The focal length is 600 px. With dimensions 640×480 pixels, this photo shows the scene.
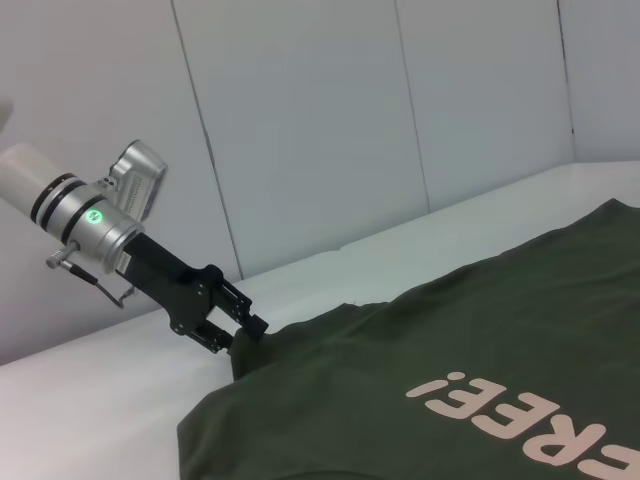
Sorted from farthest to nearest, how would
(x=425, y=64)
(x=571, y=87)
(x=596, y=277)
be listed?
(x=571, y=87) → (x=425, y=64) → (x=596, y=277)

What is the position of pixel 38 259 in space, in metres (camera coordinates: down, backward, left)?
(0.023, -0.824, 0.386)

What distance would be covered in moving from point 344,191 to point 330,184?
3.1 cm

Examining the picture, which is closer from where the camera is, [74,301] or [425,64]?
[74,301]

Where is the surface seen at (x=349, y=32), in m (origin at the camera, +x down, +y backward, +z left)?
(-0.353, -1.024, -0.041)

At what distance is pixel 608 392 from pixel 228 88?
712 mm

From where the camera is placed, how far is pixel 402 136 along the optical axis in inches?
43.58

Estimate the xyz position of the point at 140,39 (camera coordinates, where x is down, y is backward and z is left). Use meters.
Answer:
(-0.286, -0.861, 0.260)

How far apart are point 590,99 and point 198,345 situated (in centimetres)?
97.9

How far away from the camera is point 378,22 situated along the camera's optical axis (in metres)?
1.050

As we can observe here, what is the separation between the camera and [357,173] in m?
1.066

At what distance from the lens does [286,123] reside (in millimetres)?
988

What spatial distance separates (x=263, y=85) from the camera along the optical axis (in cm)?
96.1

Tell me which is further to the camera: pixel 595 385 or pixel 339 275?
pixel 339 275

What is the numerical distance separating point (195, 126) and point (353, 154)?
0.285 m

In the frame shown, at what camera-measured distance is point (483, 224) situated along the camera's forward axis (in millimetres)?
959

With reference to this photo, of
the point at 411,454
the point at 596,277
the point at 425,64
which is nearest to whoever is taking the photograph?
the point at 411,454

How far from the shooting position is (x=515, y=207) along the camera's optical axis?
1.030 metres

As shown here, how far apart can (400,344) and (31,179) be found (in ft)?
1.175

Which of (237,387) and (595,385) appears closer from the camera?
(595,385)

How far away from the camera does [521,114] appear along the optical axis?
4.091 feet

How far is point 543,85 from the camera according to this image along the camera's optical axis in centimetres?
126.6

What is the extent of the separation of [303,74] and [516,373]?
679 mm
